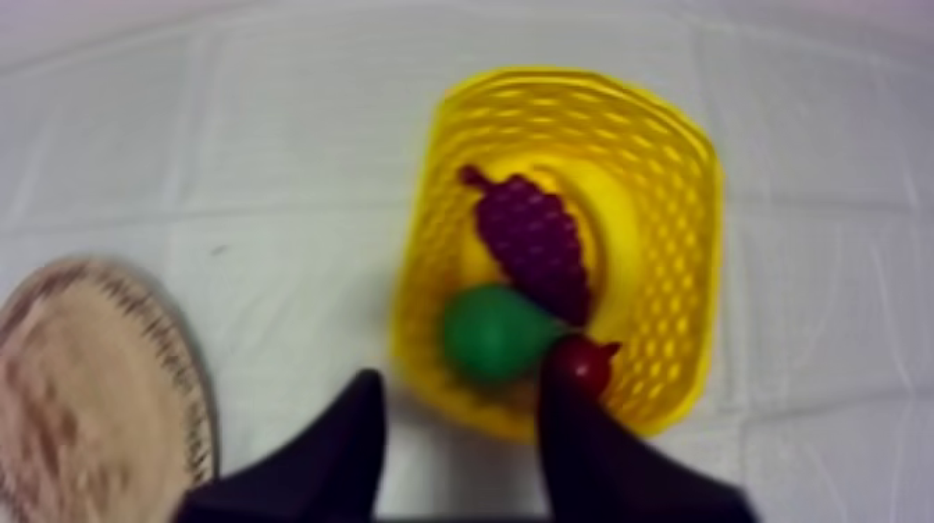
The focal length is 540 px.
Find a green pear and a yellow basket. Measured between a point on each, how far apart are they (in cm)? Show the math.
Green pear: pixel (494, 334), depth ~ 31.2 cm
Yellow basket: pixel (687, 237), depth ~ 33.1 cm
Difference across the image ~ 13.8 cm
Depth difference = 33.1 - 31.2 = 1.9 cm
Distance = sqrt(difference across the image**2 + depth difference**2) = sqrt(13.8**2 + 1.9**2) = 13.9 cm
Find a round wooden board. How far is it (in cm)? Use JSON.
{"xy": [85, 391], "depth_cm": 36.4}
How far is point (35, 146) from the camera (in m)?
0.410
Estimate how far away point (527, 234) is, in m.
0.348
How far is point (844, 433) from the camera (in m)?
0.362
